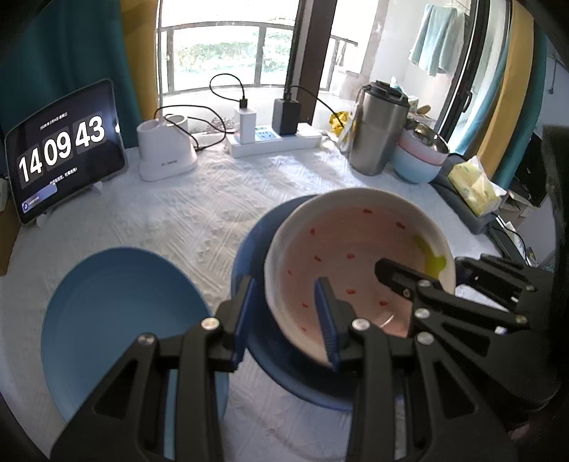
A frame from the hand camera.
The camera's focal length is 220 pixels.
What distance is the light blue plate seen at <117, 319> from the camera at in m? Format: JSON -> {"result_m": 0.147}
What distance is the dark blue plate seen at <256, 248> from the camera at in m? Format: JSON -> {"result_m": 0.147}
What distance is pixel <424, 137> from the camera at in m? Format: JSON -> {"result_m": 0.349}
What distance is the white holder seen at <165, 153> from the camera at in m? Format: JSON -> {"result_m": 0.305}
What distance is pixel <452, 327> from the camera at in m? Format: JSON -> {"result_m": 0.064}
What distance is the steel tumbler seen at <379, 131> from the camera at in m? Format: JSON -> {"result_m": 0.309}
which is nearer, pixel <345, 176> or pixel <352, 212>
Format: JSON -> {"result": "pixel <352, 212>"}
